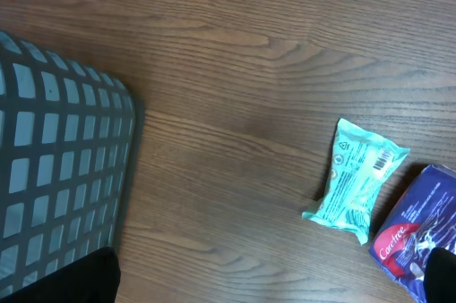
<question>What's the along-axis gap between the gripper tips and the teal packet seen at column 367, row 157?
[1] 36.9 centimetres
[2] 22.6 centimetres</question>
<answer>[2]</answer>
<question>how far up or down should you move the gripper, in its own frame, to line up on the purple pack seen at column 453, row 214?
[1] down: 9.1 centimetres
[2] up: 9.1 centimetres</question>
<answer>[1]</answer>
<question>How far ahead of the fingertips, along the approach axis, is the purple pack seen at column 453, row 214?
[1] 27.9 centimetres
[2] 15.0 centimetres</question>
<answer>[2]</answer>
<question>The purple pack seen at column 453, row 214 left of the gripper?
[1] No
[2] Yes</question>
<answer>[1]</answer>
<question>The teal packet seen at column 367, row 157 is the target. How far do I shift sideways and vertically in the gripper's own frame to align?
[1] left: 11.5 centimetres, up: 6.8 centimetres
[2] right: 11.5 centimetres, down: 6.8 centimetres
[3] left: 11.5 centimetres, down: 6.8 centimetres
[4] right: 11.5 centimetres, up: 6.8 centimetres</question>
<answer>[2]</answer>
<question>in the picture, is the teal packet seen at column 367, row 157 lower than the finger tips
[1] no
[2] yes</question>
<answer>[1]</answer>
